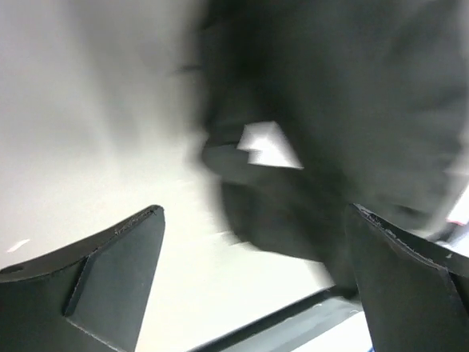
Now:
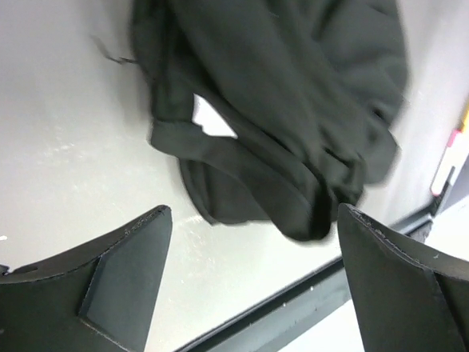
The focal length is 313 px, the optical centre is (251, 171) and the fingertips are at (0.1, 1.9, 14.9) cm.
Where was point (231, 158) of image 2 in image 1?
[280, 187]
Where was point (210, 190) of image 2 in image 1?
[250, 216]
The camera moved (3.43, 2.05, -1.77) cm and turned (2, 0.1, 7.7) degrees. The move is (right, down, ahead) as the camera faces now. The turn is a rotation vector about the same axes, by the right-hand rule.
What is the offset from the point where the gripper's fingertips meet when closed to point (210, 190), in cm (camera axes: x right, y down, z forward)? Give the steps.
Same point in image 1: (250, 216)
Lens distortion: small
With the camera's turn undone = (250, 216) rotated by (-2, -0.1, -7.7) degrees = (256, 227)
Parallax in x = 256 - 210 = 46 px
Pixels from centre = 256 - 251 = 5 px
Depth = (focal length · move right - pixels from centre · move ahead) / parallax = (313 · 3.43 - 5 · (-1.77)) / 46 = (1073.59 - (-8.85)) / 46 = 1082.44 / 46 = 23.5 cm
Right of the camera = (x - centre x) · depth / focal length = (210 - 251) · 23.5 / 313 = -3.1 cm
Down from the camera = (y - centre y) · depth / focal length = (190 - 171) · 23.5 / 313 = 1.4 cm
Offset = (right, down, depth) - fingertips = (-3.1, 1.4, 23.5) - (0.1, 1.9, 14.9) = (-3.2, -0.5, 8.6) cm
Between the fingers? no
